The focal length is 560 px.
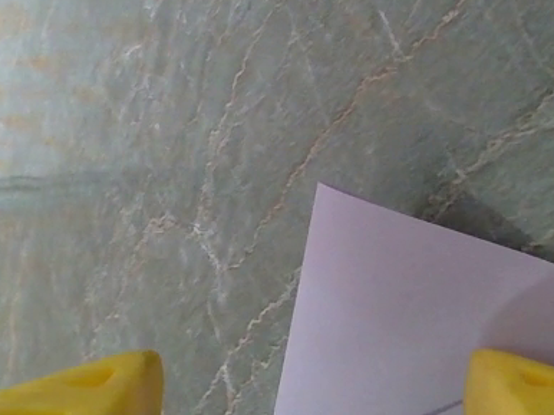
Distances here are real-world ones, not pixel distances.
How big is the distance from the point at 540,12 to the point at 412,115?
0.03 meters

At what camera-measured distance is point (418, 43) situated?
0.339ft

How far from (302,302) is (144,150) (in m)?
0.10

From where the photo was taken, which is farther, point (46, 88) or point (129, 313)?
point (46, 88)

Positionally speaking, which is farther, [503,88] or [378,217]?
[378,217]

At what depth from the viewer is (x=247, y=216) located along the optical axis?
156 millimetres

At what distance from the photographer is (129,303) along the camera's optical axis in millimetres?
231

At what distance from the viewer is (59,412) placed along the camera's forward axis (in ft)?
0.25

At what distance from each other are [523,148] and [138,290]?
0.553 ft

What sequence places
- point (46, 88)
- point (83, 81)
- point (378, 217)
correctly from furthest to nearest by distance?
point (46, 88) → point (83, 81) → point (378, 217)

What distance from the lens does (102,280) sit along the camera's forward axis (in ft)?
0.83

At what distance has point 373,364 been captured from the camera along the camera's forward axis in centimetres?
11.7

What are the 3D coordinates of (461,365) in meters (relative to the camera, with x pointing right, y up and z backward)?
(0.033, -0.028, -0.100)

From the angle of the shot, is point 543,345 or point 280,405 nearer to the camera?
point 543,345

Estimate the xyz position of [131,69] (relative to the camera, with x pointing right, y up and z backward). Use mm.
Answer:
(-54, 52, -211)

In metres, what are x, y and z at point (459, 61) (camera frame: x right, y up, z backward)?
(0.033, 0.026, -0.097)

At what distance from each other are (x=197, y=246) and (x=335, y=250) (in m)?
0.07

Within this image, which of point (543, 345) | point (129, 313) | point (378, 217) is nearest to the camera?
point (543, 345)

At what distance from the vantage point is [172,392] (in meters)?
0.20

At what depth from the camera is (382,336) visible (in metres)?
0.11

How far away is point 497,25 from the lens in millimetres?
90

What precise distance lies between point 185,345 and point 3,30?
28.3 cm

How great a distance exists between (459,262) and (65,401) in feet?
0.21
